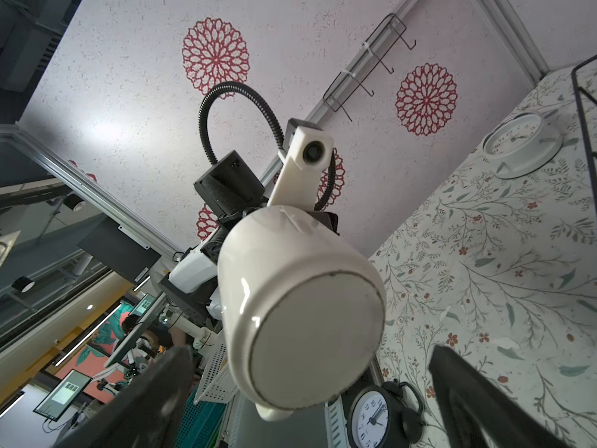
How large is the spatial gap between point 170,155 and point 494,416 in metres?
0.788

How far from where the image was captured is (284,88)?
0.651 meters

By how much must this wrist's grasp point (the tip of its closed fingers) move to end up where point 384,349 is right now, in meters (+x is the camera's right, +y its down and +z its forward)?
(0.160, 0.172, 0.373)

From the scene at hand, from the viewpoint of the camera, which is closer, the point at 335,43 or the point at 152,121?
the point at 335,43

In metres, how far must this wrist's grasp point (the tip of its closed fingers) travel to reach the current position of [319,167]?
0.167

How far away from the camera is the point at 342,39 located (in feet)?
2.018

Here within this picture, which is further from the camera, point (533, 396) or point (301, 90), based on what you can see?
point (301, 90)

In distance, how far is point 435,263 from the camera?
493mm

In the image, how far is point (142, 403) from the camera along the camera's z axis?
0.072m

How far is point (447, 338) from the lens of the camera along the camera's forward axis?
0.380m

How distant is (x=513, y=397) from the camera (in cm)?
27.4

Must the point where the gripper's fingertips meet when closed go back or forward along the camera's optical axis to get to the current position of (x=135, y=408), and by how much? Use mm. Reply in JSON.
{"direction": "back", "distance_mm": 25}

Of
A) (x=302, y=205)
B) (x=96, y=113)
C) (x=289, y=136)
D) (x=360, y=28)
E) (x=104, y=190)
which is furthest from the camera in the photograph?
(x=104, y=190)

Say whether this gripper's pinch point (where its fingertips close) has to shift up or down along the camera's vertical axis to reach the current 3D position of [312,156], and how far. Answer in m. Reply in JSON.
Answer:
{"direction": "up", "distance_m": 0.105}

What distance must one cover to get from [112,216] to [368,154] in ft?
2.433

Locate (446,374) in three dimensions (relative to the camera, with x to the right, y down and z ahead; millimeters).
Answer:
(50, 48, 83)

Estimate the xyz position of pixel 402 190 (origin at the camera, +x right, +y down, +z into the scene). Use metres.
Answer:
(0.313, -0.093, 0.729)

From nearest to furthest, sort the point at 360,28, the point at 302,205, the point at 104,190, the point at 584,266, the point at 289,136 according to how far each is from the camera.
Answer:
the point at 289,136 → the point at 302,205 → the point at 584,266 → the point at 360,28 → the point at 104,190

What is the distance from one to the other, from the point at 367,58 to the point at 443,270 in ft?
1.651

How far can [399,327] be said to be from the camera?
0.470 meters

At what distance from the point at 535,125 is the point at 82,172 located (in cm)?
107.0

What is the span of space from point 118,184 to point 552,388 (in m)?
0.944

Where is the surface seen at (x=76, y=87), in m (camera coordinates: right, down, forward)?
(-0.556, -0.322, 0.655)

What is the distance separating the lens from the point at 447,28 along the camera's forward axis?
0.607 m

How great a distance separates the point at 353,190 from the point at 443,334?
432 mm

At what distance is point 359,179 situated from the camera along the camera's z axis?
71.9 centimetres
